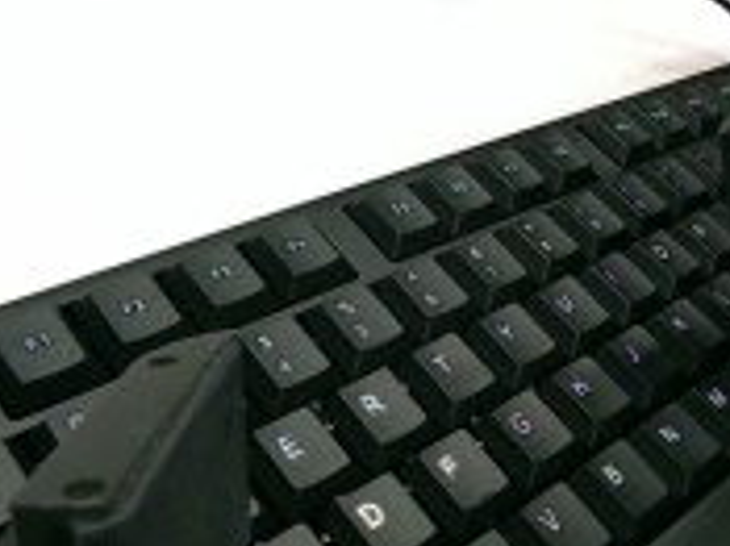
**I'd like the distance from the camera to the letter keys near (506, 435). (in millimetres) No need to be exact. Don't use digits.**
One hundred seventy-three millimetres.

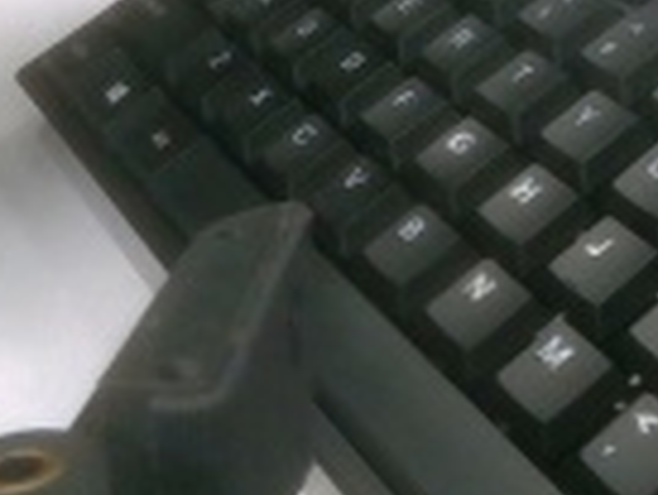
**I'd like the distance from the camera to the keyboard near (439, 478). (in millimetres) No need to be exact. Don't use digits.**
One hundred fifty-four millimetres.

